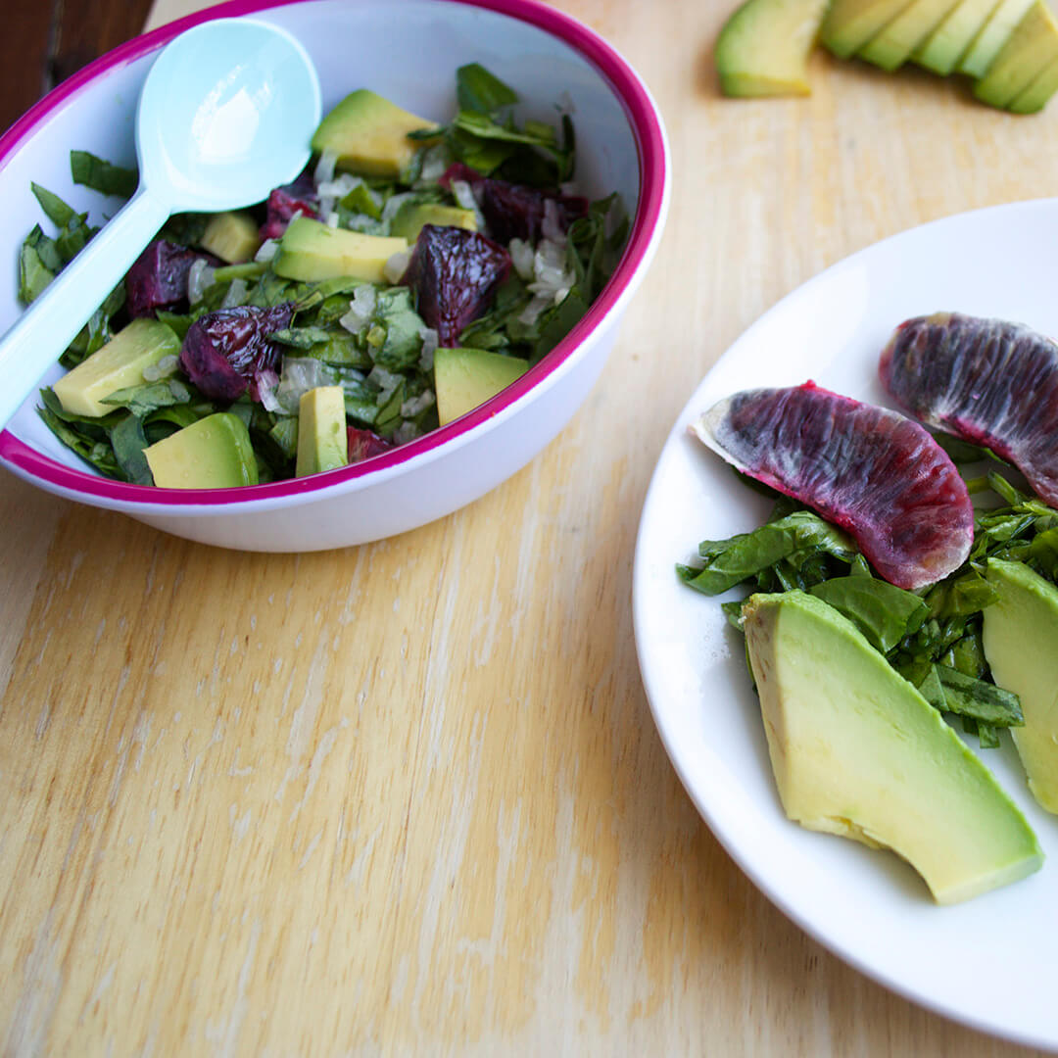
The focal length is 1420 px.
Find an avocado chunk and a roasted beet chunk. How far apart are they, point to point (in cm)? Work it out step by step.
Avocado chunk: at (877, 752), depth ≈ 29.2 cm
Roasted beet chunk: at (454, 277), depth ≈ 35.9 cm
Offset in the image plane ≈ 14.2 cm
Depth offset = 35.9 − 29.2 = 6.7 cm
Total distance = √(offset in the image plane² + depth offset²) = √(14.2² + 6.7²) = 15.7 cm
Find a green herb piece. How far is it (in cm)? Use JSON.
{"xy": [874, 608], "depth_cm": 30.9}
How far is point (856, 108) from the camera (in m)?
0.45
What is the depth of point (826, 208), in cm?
42.4
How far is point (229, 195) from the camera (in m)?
0.39
